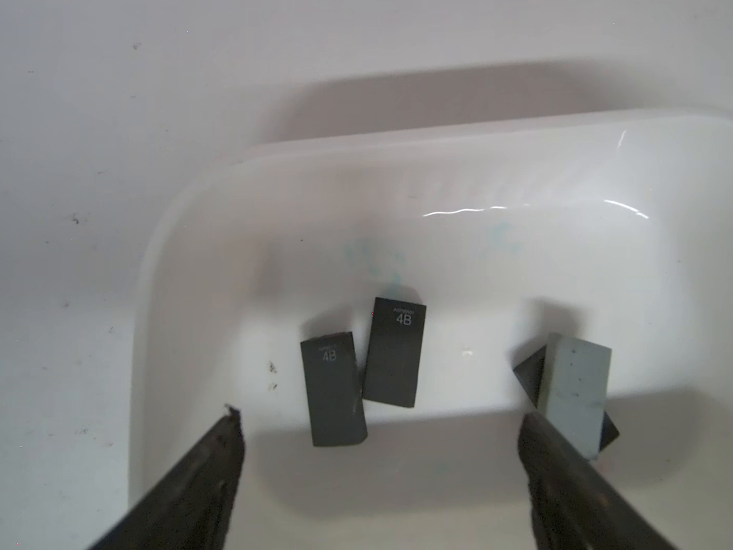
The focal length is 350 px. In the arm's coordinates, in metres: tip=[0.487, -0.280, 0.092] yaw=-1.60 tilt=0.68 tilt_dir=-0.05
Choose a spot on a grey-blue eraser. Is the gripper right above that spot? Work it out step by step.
Grey-blue eraser: pixel (575, 390)
Spot straight below the gripper: (374, 381)
Offset right in the picture ≈ 0.086 m
Offset up in the picture ≈ -0.002 m
Picture right, in the arm's axes = (cos(yaw), sin(yaw)) = (cos(-1.60), sin(-1.60)) = (-0.029, -1.000)
Picture up, in the arm's axes = (-sin(yaw), cos(yaw)) = (1.000, -0.029)
Move = offset right × picture right + offset up × picture up = 0.086 × (-0.029, -1.000) + (-0.002) × (1.000, -0.029) = (-0.004, -0.086) m
Goal = tip + move = (0.487, -0.280) + (-0.004, -0.086) = (0.483, -0.366) m
Length of the move = √((-0.004)² + (-0.086)²) = 0.086 m
Lined up (within 0.02 m)? 0.086 ≥ 0.02, so no
